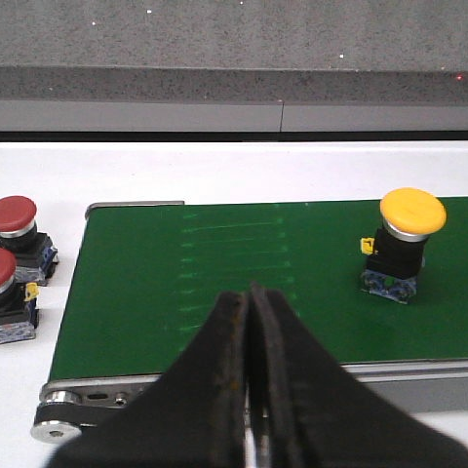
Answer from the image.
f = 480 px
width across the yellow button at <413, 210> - 3.8 cm.
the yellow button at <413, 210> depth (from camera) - 29.4 cm.
